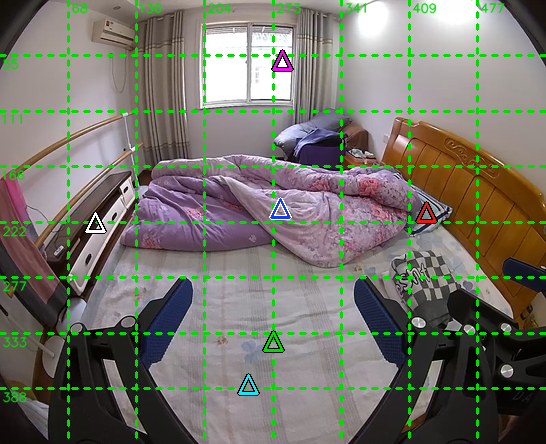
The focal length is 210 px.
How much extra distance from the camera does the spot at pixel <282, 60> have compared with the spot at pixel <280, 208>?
It's 1.59 m farther away.
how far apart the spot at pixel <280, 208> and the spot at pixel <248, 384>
Best guess: 0.75 m.
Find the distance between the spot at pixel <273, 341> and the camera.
I'd say 0.60 m.
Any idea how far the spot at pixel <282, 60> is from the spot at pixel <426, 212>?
Looks like 2.98 m.
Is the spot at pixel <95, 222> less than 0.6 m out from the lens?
No.
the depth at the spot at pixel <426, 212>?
Close to 1.10 m.
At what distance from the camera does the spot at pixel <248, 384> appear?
Somewhere near 0.47 m.
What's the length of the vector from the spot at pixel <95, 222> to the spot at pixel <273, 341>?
About 1.78 m, straight-line.
